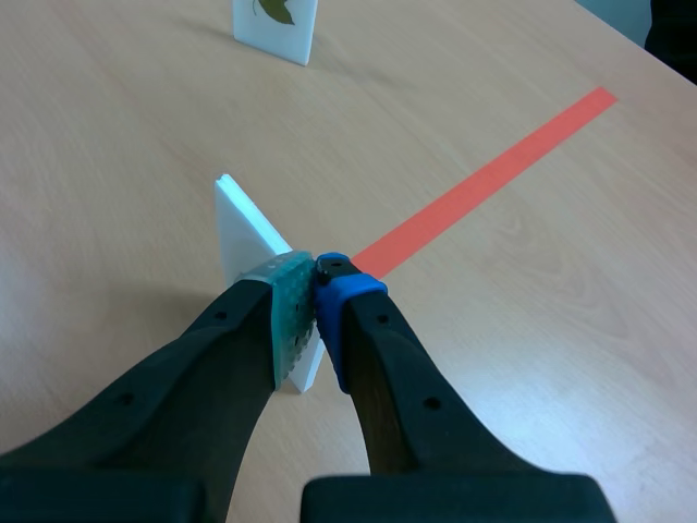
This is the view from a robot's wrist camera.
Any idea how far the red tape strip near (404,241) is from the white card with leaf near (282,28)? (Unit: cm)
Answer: 17.9 cm
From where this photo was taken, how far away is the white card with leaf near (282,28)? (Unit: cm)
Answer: 30.2 cm
